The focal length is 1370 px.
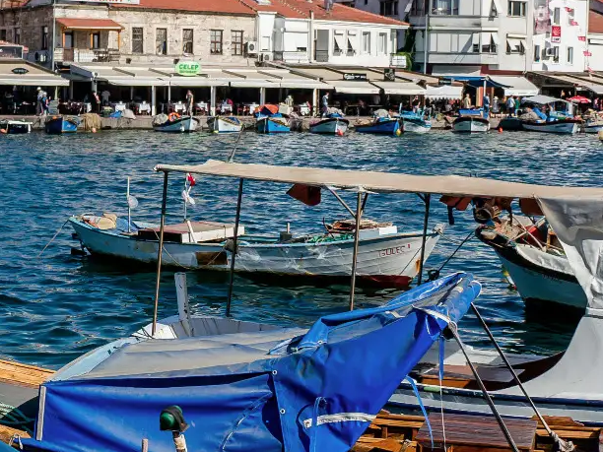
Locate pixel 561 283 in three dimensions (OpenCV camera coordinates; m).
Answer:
(4.36, 0.98, 23.70)

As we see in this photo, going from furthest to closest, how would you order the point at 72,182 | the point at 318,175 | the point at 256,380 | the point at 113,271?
the point at 72,182, the point at 113,271, the point at 318,175, the point at 256,380

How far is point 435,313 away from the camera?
11.0 m

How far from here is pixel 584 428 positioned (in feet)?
43.4

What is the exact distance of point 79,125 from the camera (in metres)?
75.0

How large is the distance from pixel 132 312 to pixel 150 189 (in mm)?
22673

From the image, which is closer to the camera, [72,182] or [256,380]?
[256,380]

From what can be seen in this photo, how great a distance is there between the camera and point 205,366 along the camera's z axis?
11.5 m

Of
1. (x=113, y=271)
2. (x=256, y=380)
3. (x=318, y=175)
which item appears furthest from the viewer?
(x=113, y=271)

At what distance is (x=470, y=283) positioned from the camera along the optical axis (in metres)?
11.8

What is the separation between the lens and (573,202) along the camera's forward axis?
46.5 feet

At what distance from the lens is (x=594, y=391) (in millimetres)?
14024

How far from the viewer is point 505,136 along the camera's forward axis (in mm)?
81740

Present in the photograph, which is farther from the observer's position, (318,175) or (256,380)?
(318,175)

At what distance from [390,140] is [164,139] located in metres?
12.6

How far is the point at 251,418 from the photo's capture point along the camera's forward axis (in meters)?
10.9

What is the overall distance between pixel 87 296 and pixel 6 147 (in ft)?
132

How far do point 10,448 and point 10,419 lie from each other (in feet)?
7.42

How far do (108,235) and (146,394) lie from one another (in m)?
18.8

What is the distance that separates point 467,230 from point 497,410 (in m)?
22.6

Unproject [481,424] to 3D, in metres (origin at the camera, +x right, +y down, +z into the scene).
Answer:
(1.61, 1.80, 12.49)

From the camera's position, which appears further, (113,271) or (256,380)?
(113,271)

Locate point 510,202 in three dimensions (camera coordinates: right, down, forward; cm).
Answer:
(456, -50, 3078)
